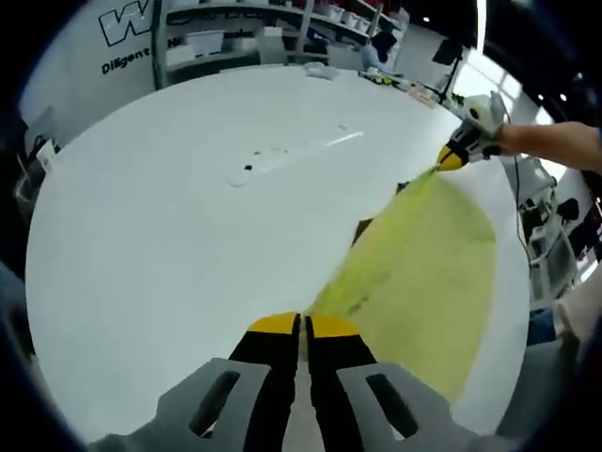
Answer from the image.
Point column 423, row 284 has a depth from the camera of 177 millimetres.
Point column 144, row 199 has a depth from the camera of 186 millimetres.
Comparing point column 169, row 342 and point column 324, row 202, the more distant object is point column 324, row 202.
The depth of point column 237, row 282 is 158 millimetres.
In this photo, of point column 281, row 144 and point column 457, row 266, the more distant one is point column 281, row 144.
